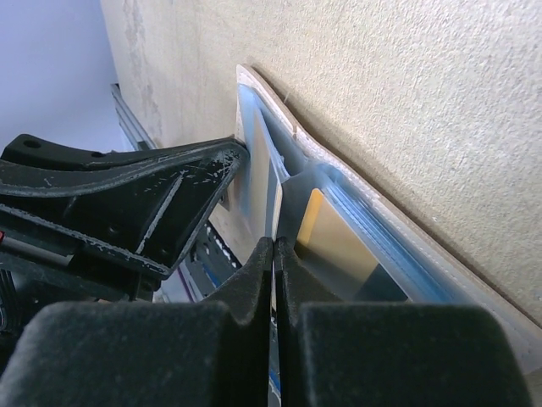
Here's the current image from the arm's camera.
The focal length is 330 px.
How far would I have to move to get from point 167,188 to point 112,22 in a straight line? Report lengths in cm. 38.9 cm.
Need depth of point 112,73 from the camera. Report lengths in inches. 22.5 in.
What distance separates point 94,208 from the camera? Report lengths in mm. 169 mm.
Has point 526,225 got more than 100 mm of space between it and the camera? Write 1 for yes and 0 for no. 0
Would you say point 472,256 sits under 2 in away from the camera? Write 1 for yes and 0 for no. 0
